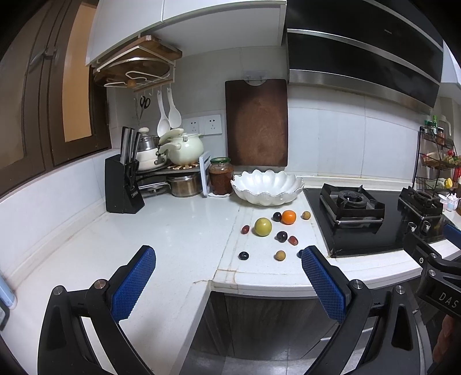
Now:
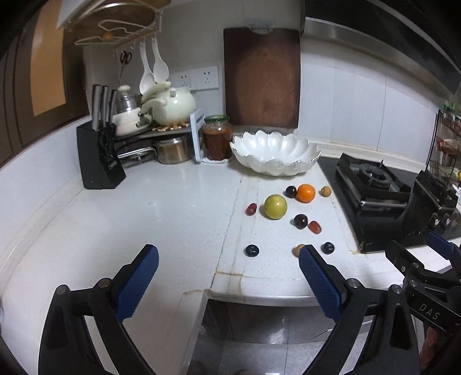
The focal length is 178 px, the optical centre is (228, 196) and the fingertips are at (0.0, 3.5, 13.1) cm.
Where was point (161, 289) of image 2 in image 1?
[176, 279]
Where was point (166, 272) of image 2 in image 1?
[181, 268]
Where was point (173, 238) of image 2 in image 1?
[184, 247]
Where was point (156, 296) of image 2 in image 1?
[172, 285]
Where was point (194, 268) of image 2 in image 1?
[202, 267]
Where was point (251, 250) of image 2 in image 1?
[243, 255]
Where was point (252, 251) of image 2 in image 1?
[243, 256]
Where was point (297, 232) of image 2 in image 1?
[279, 244]
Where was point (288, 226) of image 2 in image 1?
[272, 240]
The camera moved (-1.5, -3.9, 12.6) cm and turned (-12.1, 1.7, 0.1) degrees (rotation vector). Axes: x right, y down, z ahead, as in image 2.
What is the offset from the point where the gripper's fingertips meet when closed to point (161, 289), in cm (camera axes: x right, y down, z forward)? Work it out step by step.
Same point in image 1: (176, 279)
Lens distortion: noticeable, but triangulation still works here
Corrected for the turn = (176, 279) rotated by (12.1, -1.7, -0.1) degrees = (174, 237)
Parallax in y = 237 − 289 = -52 px
Pixels from centre = 237 − 196 = 41 px
Depth = (focal length × move down − pixels from centre × move ahead) / parallax = (178 × (-3.9) − 41 × 12.6) / (-52) = (-694.2 − 516.6) / (-52) = -1210.8 / (-52) = 23.3 cm
Right of the camera ≈ -10.3 cm
Down from the camera ≈ 14.4 cm
Offset = (right, down, depth) − fingertips = (-10.3, 14.4, 23.3) − (0.0, 3.5, 13.1) = (-10.3, 10.9, 10.2) cm
Between the fingers? no
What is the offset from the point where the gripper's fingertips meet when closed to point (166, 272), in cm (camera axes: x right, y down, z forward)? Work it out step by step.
Same point in image 1: (181, 268)
Lens distortion: noticeable, but triangulation still works here
Corrected for the turn = (181, 268) rotated by (12.1, -1.7, -0.1) degrees = (178, 228)
Parallax in y = 228 − 272 = -44 px
Pixels from centre = 228 − 196 = 32 px
Depth = (focal length × move down − pixels from centre × move ahead) / parallax = (178 × (-3.9) − 32 × 12.6) / (-44) = (-694.2 − 403.2) / (-44) = -1097.4 / (-44) = 24.9 cm
Right of the camera ≈ -9.7 cm
Down from the camera ≈ 12.0 cm
Offset = (right, down, depth) − fingertips = (-9.7, 12.0, 24.9) − (0.0, 3.5, 13.1) = (-9.7, 8.5, 11.8) cm
Between the fingers? no
